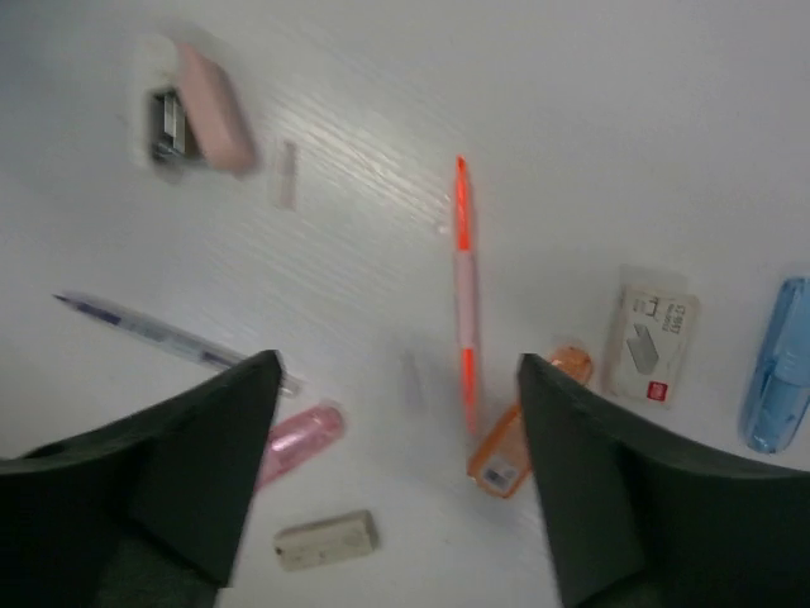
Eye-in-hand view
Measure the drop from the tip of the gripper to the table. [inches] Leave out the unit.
4.2

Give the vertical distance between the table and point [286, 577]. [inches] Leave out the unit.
0.0

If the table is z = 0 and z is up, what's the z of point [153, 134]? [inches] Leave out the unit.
0.8

